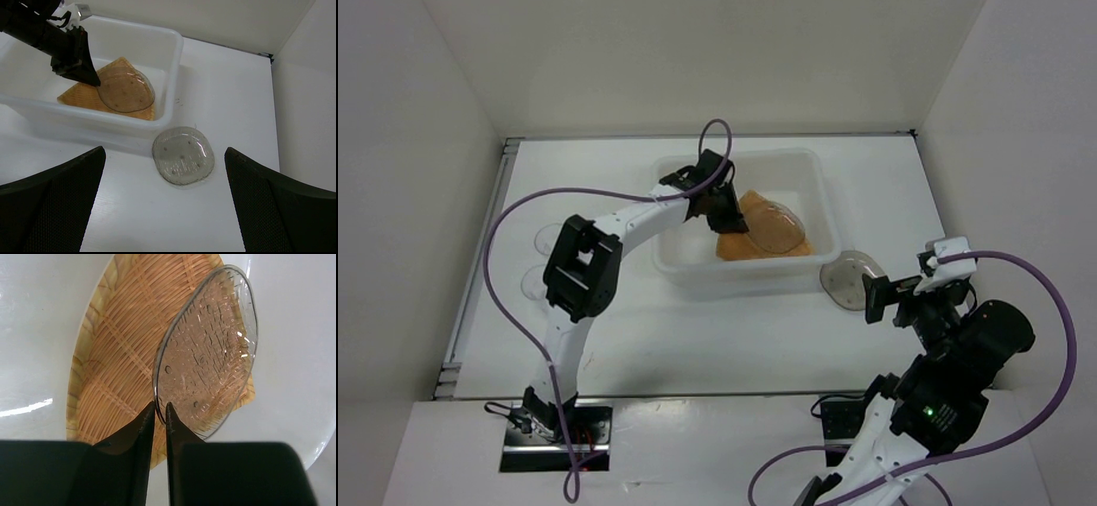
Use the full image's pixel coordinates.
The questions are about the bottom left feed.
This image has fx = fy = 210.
> Measured only along the gripper's pointing direction, how far away from the fingertips is the grey speckled plate located at <210, 353>? (in cm) Round it.
Approximately 7 cm
> Do you need to move left to be aligned with the grey speckled plate located at <210, 353>?
No
> How much more must the gripper move forward for its fingers to be level with the woven plate located at <115, 343>? (in cm) Round it.
Approximately 4 cm
> left or right of the gripper, the woven plate located at <115, 343>?
Left
